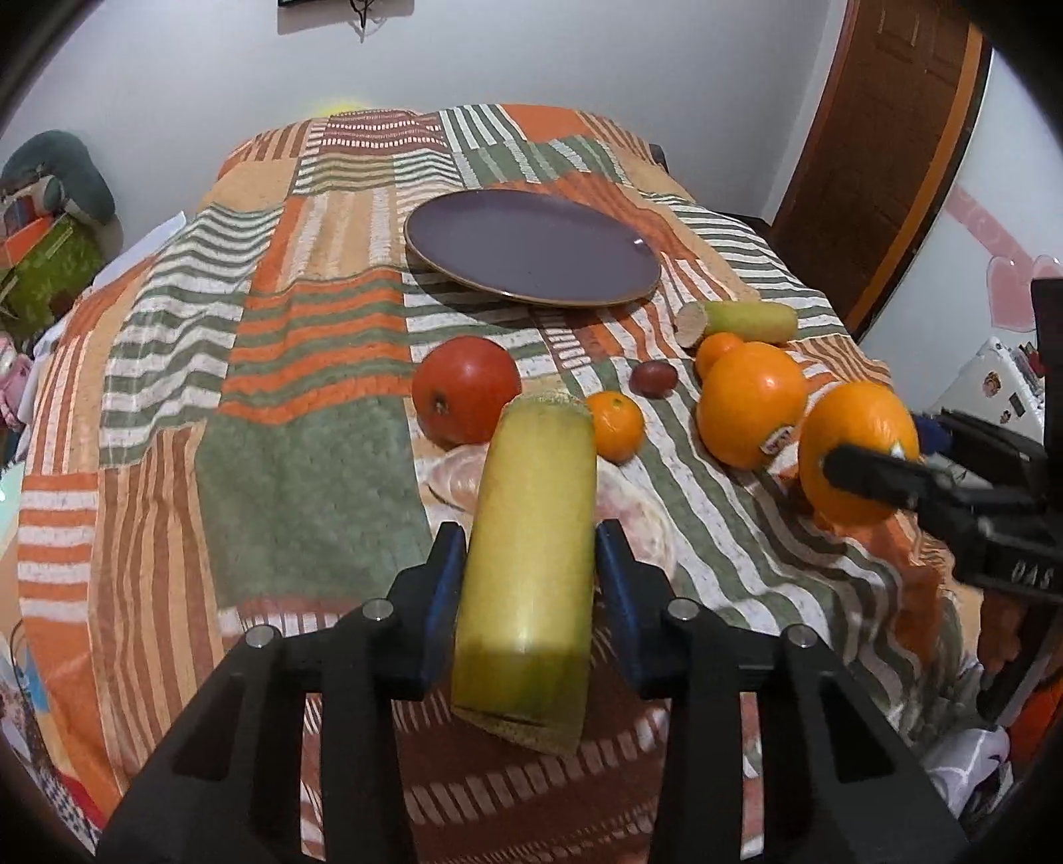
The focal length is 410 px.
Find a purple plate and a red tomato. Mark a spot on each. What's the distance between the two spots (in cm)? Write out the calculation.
Purple plate: pixel (531, 256), depth ≈ 28.4 cm
Red tomato: pixel (465, 389), depth ≈ 16.3 cm
Offset across the image ≈ 11.5 cm
Depth offset = 28.4 − 16.3 = 12.1 cm
Straight-line distance = √(offset across the image² + depth offset²) = √(11.5² + 12.1²) = 16.7 cm
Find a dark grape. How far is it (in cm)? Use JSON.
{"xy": [654, 379], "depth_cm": 21.1}
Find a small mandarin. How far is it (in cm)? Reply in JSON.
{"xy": [617, 425], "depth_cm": 17.6}
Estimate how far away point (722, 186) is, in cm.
161.5
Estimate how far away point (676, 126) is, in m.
1.29
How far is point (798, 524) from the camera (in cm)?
18.5
